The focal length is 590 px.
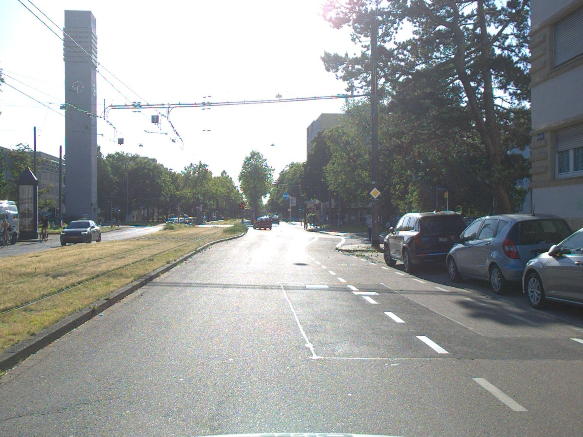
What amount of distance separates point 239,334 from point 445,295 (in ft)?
18.8

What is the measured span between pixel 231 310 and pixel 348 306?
2.03m

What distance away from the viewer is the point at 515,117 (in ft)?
101

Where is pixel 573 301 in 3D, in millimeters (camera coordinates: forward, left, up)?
(9468, -4476, -1258)

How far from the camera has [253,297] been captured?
1131 cm

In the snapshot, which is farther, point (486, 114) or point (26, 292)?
point (486, 114)

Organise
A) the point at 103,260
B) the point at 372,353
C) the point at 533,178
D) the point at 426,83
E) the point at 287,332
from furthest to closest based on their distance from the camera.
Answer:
the point at 426,83 > the point at 533,178 > the point at 103,260 > the point at 287,332 > the point at 372,353

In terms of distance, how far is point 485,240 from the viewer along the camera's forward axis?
511 inches

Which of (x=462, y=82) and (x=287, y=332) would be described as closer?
(x=287, y=332)

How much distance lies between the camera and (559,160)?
59.8 ft

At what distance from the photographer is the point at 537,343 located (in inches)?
290

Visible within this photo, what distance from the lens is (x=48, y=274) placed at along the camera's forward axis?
1375cm

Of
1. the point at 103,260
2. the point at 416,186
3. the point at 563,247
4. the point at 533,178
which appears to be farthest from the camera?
the point at 416,186

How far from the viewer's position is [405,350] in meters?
6.87

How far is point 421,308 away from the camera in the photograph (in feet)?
33.3

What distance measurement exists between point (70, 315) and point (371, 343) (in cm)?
423

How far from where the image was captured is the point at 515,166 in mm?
26620

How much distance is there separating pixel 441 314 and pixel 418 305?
1038 mm

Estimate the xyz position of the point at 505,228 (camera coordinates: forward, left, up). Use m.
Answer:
(12.37, -4.45, -0.21)

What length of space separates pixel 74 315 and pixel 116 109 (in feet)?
75.5

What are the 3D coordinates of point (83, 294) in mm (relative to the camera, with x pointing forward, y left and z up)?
(10387, 3704, -1292)

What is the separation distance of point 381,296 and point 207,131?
19.9 m

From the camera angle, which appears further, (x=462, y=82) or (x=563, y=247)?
(x=462, y=82)
